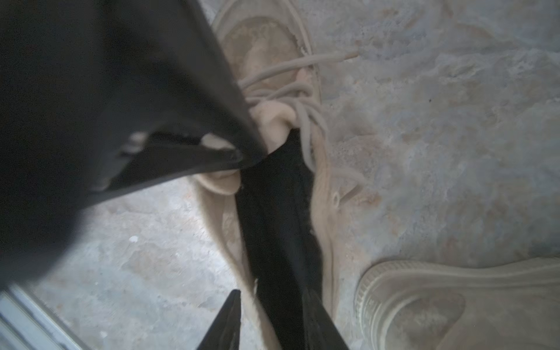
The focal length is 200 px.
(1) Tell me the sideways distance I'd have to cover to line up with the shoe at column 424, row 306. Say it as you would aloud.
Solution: eleven centimetres to the right
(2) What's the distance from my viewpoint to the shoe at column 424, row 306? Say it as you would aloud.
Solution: thirteen centimetres
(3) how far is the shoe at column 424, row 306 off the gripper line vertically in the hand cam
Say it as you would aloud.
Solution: four centimetres down
